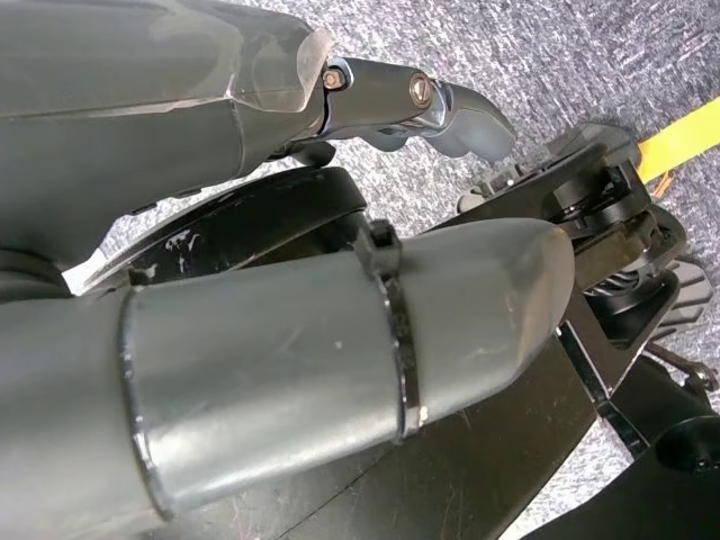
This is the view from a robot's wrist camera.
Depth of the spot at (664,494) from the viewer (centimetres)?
Around 24.8cm
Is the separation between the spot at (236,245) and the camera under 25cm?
Yes
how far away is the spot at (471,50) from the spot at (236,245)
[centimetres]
Around 62.5cm
